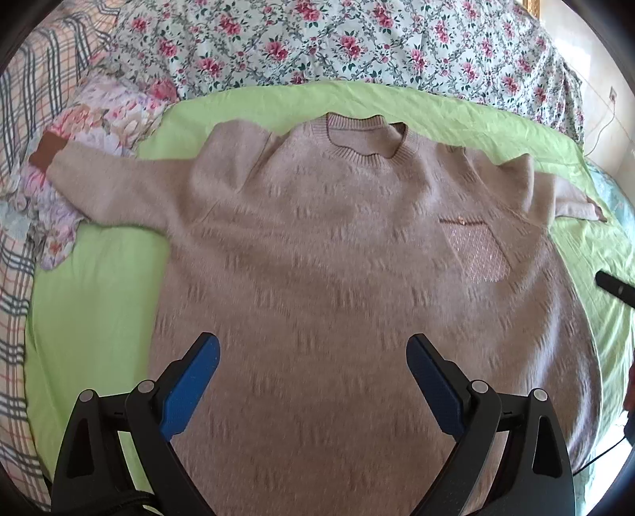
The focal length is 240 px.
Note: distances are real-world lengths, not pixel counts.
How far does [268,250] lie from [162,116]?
0.446 m

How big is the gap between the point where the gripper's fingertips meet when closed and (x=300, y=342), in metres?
0.061

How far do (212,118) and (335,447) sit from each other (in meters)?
0.506

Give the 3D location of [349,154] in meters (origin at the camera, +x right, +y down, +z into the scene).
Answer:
(0.049, -0.158, 0.323)

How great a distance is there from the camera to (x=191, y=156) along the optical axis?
1.082 ft

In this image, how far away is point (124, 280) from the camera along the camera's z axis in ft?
0.721

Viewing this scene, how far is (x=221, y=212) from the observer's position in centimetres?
25.8

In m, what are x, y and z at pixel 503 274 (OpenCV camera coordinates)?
(0.220, 0.010, 0.223)

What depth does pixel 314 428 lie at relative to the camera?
5.69 inches

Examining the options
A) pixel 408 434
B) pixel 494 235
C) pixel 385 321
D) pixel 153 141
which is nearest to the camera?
pixel 408 434

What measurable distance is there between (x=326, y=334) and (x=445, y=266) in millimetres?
141

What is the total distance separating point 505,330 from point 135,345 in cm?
36.9

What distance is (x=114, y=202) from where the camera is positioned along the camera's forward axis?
10.85 inches

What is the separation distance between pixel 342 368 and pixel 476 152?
0.416 m

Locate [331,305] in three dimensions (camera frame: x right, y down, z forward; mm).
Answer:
(14, 34, 203)

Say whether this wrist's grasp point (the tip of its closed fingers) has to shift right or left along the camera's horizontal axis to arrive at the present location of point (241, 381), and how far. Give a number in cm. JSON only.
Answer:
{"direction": "left", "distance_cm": 5.5}

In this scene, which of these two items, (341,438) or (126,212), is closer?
(341,438)

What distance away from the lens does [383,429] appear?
139 mm

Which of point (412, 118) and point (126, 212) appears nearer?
point (126, 212)

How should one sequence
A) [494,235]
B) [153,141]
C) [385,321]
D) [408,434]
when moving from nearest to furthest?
[408,434] < [385,321] < [494,235] < [153,141]

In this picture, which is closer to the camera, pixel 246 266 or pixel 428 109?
pixel 246 266

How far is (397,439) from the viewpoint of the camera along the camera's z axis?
0.435 feet

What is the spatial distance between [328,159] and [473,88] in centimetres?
48.8

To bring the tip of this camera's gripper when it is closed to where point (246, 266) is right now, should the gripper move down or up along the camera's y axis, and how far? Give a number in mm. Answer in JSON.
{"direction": "up", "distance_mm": 34}

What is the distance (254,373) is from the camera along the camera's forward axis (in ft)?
0.555

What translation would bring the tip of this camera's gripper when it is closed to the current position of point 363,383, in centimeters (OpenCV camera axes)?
(3.7, 5.2, 3.3)

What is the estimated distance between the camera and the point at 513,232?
25.1cm
